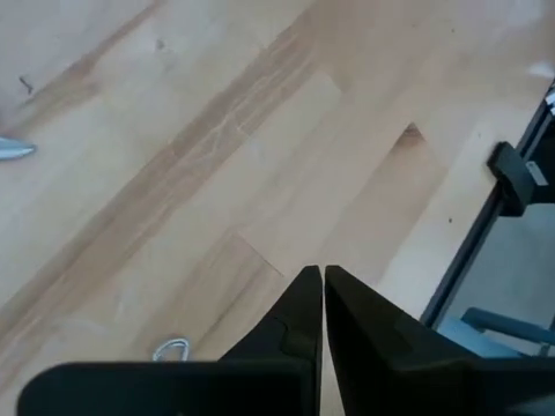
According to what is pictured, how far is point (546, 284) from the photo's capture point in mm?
1816

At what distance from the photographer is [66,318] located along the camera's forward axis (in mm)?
146

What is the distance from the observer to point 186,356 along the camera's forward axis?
0.550 ft

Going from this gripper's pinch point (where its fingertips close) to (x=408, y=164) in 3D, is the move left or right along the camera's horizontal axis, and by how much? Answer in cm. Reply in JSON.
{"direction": "right", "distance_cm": 7.2}

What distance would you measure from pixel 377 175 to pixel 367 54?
0.238 feet

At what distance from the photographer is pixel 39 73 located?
14.6cm

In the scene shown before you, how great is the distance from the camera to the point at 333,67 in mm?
212

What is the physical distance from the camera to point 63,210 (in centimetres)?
14.7

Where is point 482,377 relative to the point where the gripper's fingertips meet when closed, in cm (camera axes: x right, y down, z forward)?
(0.7, -0.4, -7.5)

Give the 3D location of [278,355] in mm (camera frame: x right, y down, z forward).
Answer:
(0, 23, 58)

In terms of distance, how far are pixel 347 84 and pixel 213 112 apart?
0.085m

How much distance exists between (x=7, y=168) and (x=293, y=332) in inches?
5.18

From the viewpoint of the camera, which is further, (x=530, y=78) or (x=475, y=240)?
(x=530, y=78)

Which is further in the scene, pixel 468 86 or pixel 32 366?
pixel 468 86

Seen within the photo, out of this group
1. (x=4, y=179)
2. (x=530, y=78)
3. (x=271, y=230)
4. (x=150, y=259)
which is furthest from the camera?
(x=530, y=78)

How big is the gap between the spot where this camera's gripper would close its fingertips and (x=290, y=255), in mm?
86

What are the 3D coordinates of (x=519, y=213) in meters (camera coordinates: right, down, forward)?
(0.192, 0.004, 0.290)

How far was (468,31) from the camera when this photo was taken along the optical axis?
10.66 inches

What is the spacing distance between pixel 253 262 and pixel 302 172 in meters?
0.054

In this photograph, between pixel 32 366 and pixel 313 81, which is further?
pixel 313 81

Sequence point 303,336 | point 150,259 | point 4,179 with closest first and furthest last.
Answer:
point 303,336 < point 4,179 < point 150,259

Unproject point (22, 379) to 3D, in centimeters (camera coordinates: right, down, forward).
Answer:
(-9.5, 6.4, 13.9)

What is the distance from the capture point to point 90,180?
0.153m

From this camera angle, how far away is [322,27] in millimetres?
209

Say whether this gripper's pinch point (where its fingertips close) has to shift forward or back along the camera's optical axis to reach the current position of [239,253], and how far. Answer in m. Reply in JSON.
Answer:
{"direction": "forward", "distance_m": 0.073}

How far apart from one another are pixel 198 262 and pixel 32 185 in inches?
2.84

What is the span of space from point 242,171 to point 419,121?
13.1cm
